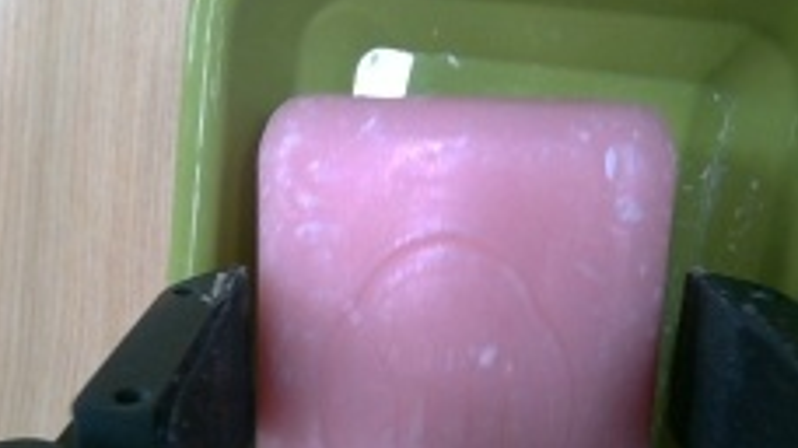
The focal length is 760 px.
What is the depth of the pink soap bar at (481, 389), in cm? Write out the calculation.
Real span ~ 4.2 cm
Edge pixels: (261, 383), (653, 394)
Apparent span = sqrt((653 - 261)**2 + (394 - 383)**2) = 392 px
Depth = focal length * real span / apparent span = 760 * 4.2 / 392 = 8.1 cm
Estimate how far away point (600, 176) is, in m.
0.07
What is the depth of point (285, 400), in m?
0.08
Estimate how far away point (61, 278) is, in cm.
14.7
